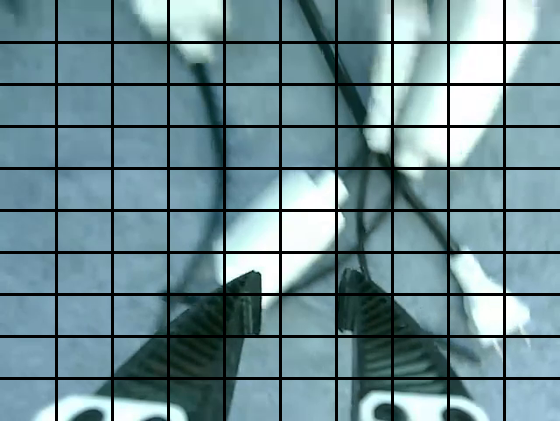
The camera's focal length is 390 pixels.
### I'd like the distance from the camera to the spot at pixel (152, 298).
0.181 m

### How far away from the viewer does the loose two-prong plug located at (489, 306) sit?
0.174 m

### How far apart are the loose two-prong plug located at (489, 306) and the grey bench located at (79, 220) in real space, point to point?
0.180 m

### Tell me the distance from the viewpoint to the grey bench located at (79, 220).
0.166 m

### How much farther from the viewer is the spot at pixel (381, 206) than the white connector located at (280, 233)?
0.026 m

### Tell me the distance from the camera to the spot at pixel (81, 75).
0.147 m

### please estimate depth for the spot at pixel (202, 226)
0.167 m

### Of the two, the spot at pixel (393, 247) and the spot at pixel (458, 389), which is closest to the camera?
the spot at pixel (458, 389)

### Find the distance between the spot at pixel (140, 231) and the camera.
0.167 m

